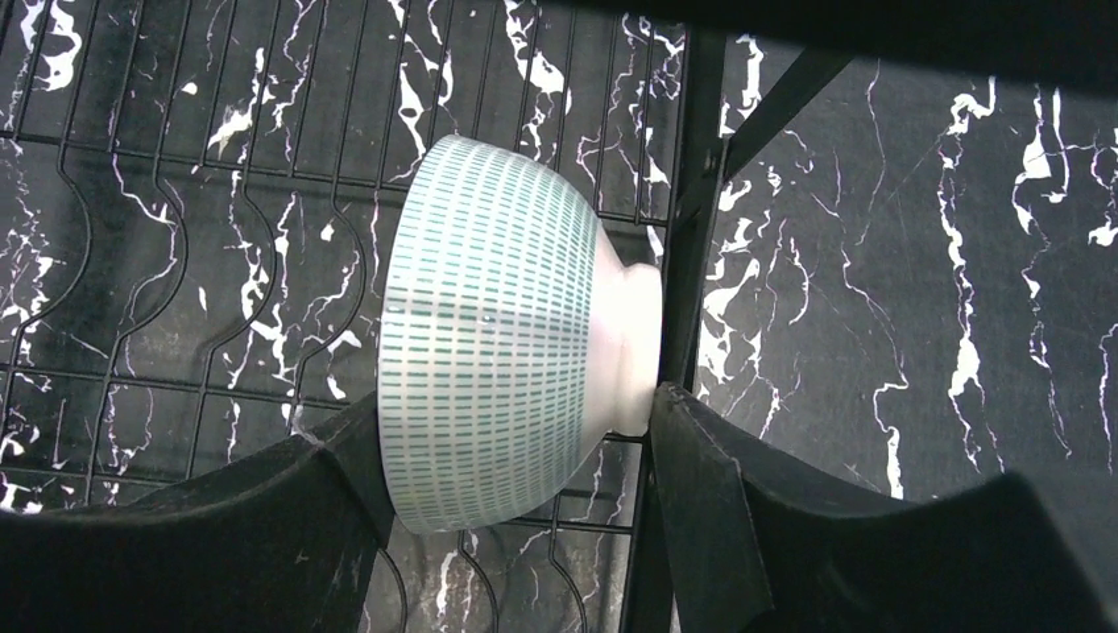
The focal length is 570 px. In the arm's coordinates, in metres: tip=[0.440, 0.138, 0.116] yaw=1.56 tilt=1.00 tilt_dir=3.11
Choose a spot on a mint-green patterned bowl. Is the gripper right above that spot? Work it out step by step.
Mint-green patterned bowl: pixel (522, 317)
Where the gripper would land: (529, 389)
Offset right in the image ≈ -0.002 m
Offset up in the image ≈ 0.015 m
Image right, in the arm's axes = (cos(yaw), sin(yaw)) = (cos(1.56), sin(1.56)) = (0.011, 1.000)
Image up, in the arm's axes = (-sin(yaw), cos(yaw)) = (-1.000, 0.011)
Move = offset right · image right + offset up · image up = -0.002 · (0.011, 1.000) + 0.015 · (-1.000, 0.011) = (-0.015, -0.002) m
Target = tip + move = (0.440, 0.138) + (-0.015, -0.002) = (0.425, 0.136) m
Length of the move = √((-0.015)² + (-0.002)²) = 0.015 m
Lined up (within 0.02 m)? 0.015 < 0.02, so yes
